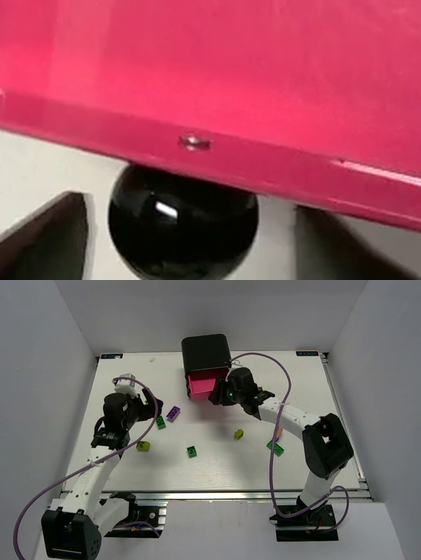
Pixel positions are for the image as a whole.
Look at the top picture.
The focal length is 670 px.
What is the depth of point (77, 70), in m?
0.176
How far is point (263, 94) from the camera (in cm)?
15.7
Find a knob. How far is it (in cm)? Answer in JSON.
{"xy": [181, 224], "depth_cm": 14.7}
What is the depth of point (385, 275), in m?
0.098
